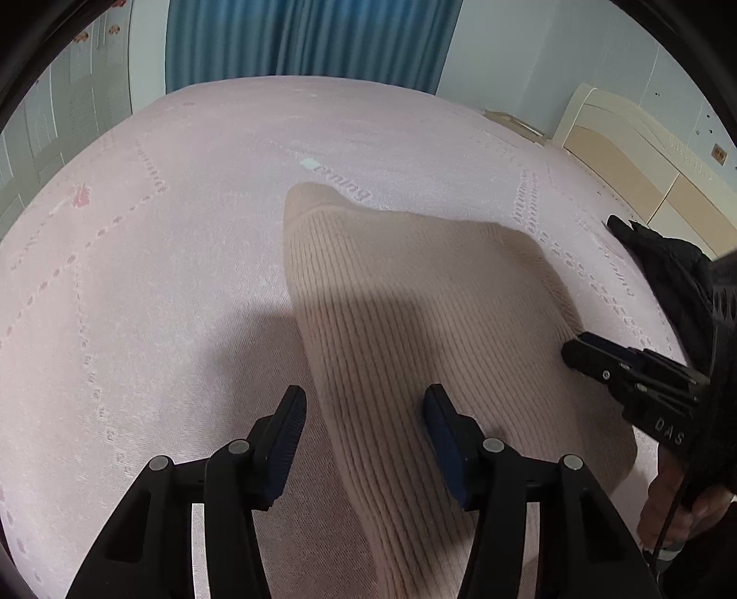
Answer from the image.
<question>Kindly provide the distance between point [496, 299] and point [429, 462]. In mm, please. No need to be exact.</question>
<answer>About 114 millimetres apart.</answer>
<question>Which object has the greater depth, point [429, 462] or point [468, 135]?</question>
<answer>Farther: point [468, 135]</answer>
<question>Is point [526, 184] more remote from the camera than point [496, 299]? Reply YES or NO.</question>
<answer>YES</answer>
